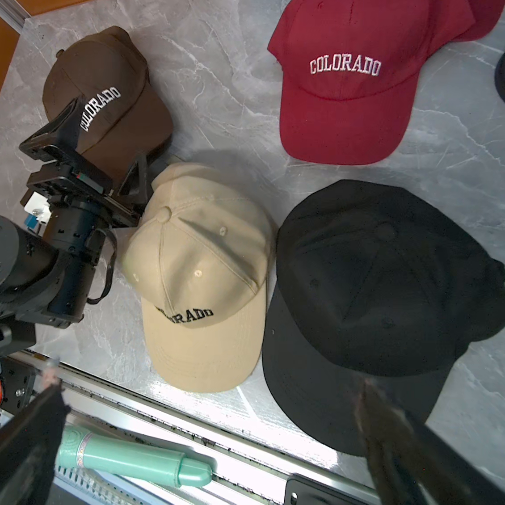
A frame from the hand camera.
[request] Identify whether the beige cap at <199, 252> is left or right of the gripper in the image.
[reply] left
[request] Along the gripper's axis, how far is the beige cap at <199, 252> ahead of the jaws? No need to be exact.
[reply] 8 inches
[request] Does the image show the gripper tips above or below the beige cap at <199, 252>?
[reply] below
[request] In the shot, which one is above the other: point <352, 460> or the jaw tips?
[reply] the jaw tips
